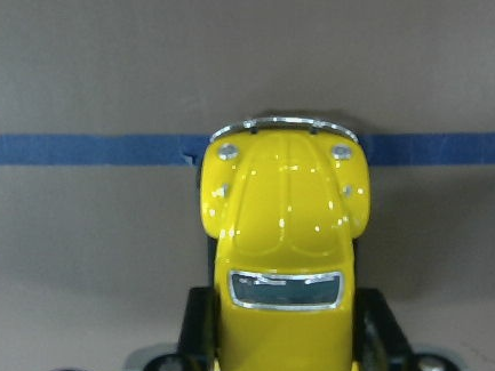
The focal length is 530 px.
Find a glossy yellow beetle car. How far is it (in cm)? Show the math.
Position in the image: (284, 187)
Edge pixels: (215, 259), (353, 259)
Size in pixels = 353 − 215 = 138 px
Actual size ≈ 3.5 cm
Distance = focal length × actual size ÷ size in pixels = 530 × 3.5 ÷ 138 = 13.4 cm
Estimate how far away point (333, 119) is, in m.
0.164
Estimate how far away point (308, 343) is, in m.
0.124
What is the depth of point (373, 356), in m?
0.124
